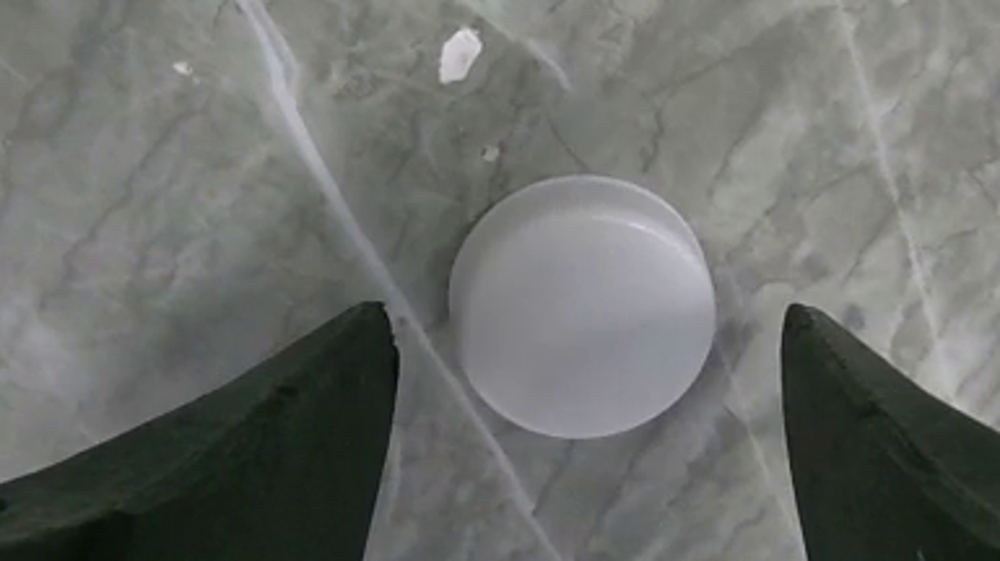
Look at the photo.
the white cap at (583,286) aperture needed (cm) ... 3.9
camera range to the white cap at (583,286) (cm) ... 15.5
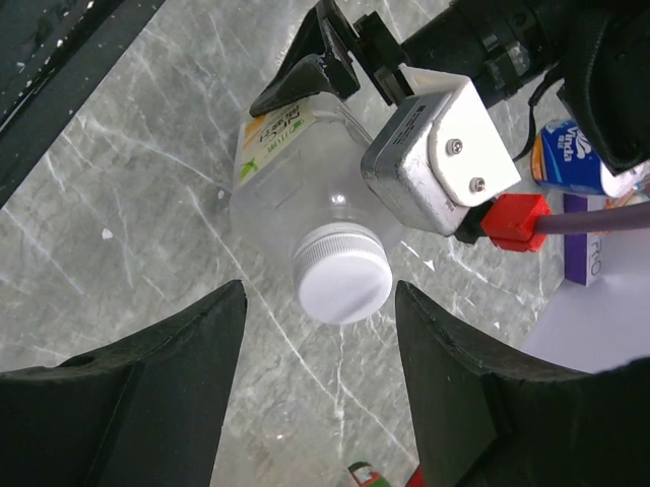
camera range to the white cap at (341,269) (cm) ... 15.0
